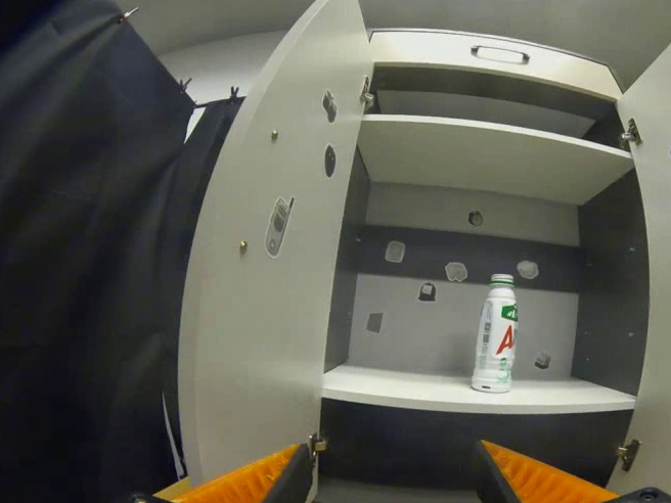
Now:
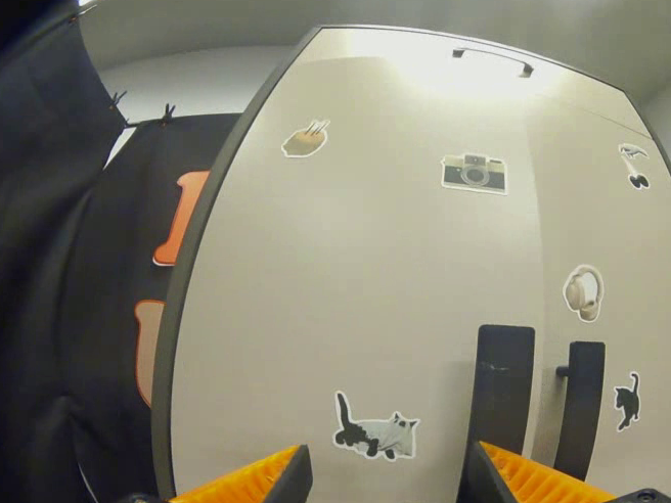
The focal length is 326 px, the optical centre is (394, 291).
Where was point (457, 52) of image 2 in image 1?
[474, 49]
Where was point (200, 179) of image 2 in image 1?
hidden
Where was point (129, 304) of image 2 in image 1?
hidden
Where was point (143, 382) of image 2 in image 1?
hidden
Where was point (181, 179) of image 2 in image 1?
hidden
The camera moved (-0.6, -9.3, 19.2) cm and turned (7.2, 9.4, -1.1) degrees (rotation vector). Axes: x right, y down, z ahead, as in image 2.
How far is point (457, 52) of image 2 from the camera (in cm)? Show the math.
In image 1: (474, 49)
Lens distortion: too large to triangulate
Depth by eye ≈ 32.6 cm
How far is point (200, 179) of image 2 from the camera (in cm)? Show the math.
In image 1: hidden, so can't triangulate
Depth by eye ≈ 69.2 cm
